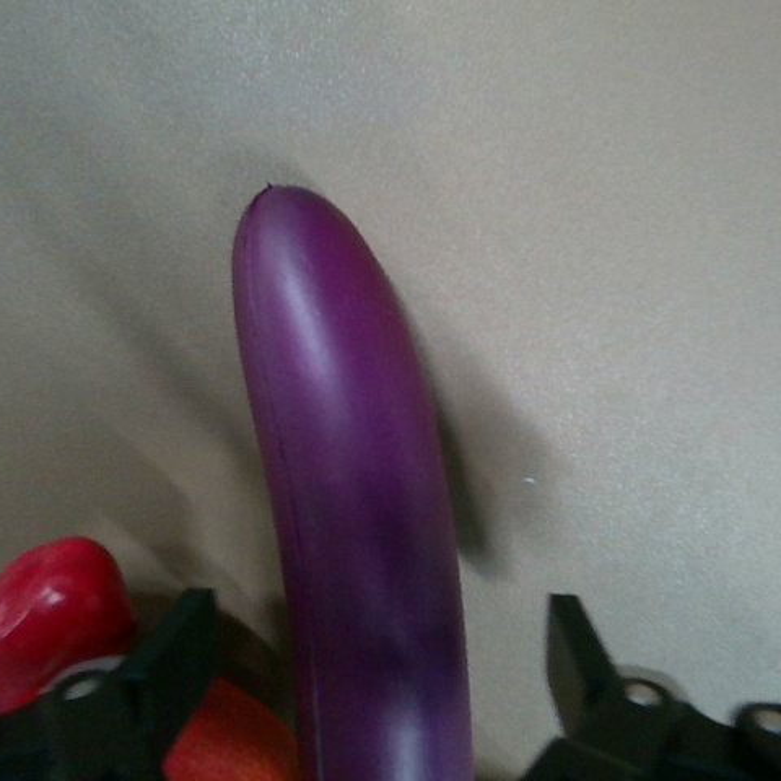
### If the glossy red chili seen at (26, 617) were nudged slightly to the left in the image, would the gap between it and the long purple eggplant seen at (352, 503) in the photo shrink?
No.

### Exchanging the long purple eggplant seen at (352, 503) with the glossy red chili seen at (26, 617), does the long purple eggplant seen at (352, 503) travel toward the image's left or right side?
Left.

